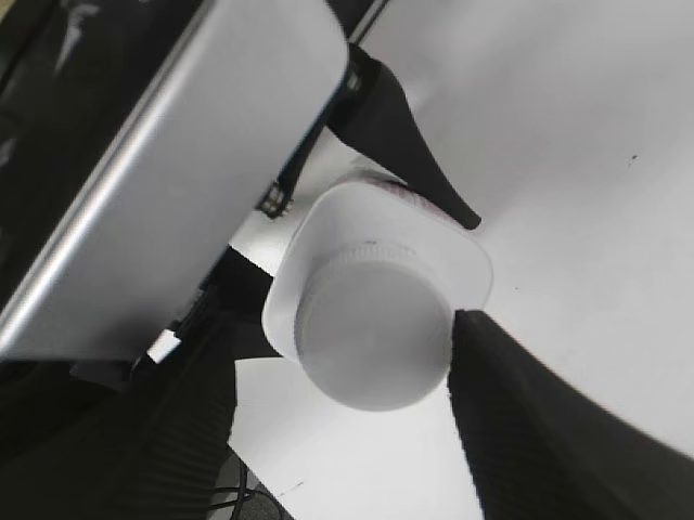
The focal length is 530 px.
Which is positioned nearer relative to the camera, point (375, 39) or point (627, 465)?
point (627, 465)

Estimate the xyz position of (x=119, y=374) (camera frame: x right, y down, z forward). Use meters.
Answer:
(-0.077, 0.045, 0.179)

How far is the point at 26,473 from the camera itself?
64 millimetres

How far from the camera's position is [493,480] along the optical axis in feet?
0.311

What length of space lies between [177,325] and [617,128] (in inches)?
7.52

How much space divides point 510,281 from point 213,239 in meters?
0.189

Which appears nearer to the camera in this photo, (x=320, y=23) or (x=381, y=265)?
(x=320, y=23)

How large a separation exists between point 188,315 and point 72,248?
0.107 metres

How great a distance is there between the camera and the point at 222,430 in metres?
0.111

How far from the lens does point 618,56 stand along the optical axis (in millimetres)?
218

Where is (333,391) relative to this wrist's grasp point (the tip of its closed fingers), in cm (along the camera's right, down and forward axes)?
(-0.3, 1.2, 1.1)

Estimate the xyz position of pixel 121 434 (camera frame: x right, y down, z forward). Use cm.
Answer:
(-3.1, 2.7, 7.4)

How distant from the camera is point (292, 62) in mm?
75

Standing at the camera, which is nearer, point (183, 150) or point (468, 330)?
point (183, 150)

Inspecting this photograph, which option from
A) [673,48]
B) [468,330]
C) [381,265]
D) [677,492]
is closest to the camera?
[677,492]

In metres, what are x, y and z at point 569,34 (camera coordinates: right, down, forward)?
(0.089, -0.084, 0.218)

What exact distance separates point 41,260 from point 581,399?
0.082m

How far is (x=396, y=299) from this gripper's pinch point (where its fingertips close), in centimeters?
1.8

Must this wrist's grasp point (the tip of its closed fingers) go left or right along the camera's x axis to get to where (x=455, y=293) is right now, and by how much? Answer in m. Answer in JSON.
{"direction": "right", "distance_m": 0.032}

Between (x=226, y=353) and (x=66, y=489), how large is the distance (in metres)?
0.052

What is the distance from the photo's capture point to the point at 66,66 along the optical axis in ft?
0.227

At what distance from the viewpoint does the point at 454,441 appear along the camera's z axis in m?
0.268

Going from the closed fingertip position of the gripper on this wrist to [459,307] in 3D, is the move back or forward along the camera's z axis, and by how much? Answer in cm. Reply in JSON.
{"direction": "forward", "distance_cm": 3.4}

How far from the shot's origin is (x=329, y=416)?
0.897 ft

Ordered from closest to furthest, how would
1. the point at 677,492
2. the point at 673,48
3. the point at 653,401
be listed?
the point at 677,492
the point at 673,48
the point at 653,401

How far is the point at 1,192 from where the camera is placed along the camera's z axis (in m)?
0.073
